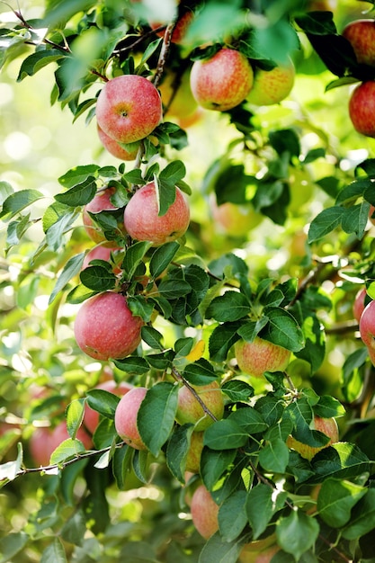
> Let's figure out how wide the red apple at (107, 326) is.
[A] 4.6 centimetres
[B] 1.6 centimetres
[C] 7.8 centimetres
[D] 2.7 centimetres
C
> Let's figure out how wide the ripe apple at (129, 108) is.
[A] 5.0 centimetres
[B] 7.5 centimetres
B
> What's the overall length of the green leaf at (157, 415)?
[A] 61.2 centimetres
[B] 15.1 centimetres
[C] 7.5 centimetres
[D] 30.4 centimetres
C
